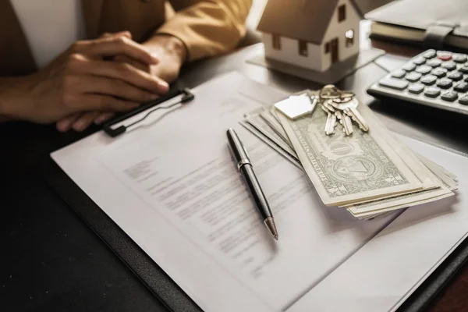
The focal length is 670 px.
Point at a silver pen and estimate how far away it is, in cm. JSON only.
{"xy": [251, 180], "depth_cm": 48.6}
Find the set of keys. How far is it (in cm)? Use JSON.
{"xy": [329, 105], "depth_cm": 56.1}
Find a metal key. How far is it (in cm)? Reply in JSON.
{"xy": [353, 113], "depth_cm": 54.6}
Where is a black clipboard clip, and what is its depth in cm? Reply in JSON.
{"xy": [147, 106], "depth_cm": 61.5}
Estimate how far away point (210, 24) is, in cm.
73.5
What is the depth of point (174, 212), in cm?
48.1
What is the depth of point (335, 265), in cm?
42.8
